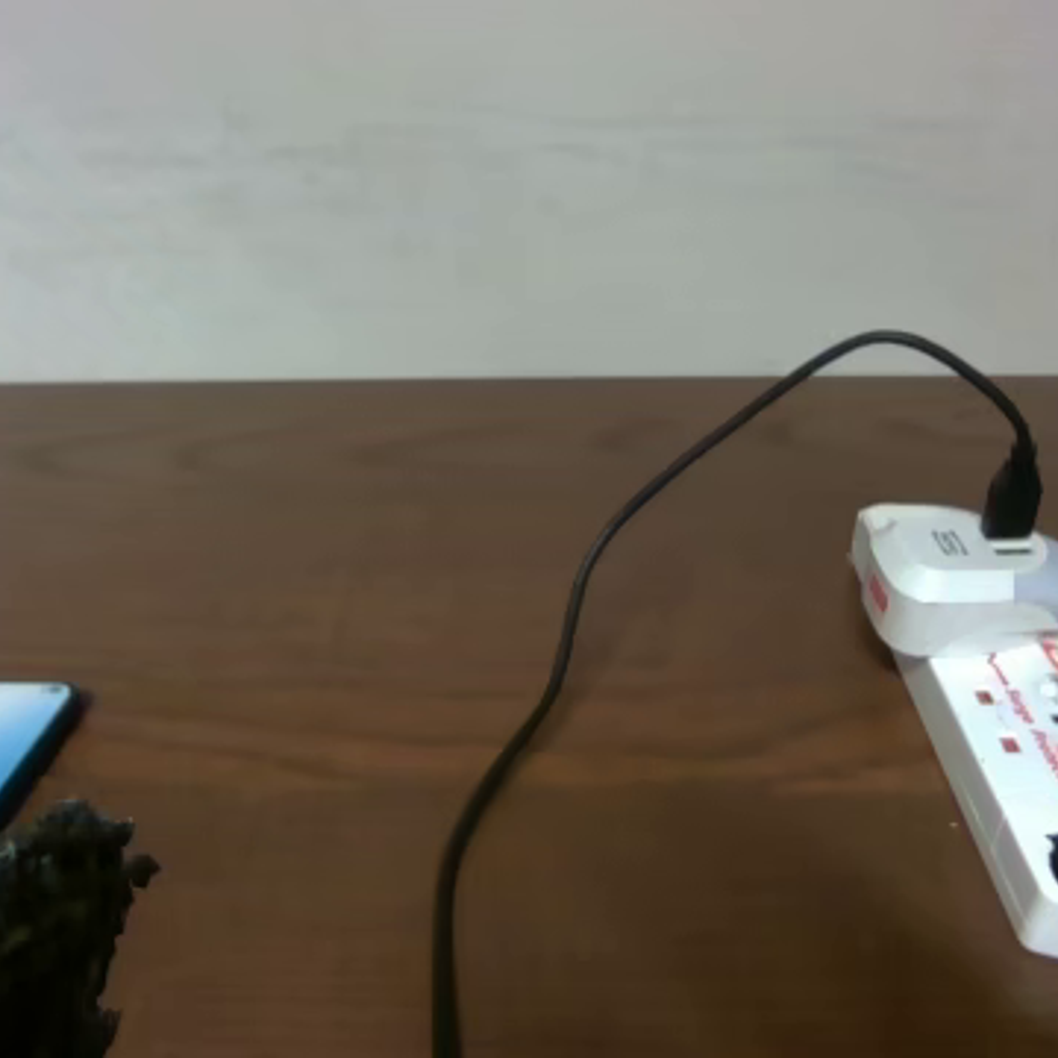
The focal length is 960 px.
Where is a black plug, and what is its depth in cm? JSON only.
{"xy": [1015, 498], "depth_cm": 33.0}
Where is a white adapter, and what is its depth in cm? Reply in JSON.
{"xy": [968, 598], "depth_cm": 32.1}
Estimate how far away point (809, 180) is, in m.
0.542
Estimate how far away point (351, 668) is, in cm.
37.2
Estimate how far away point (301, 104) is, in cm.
53.0
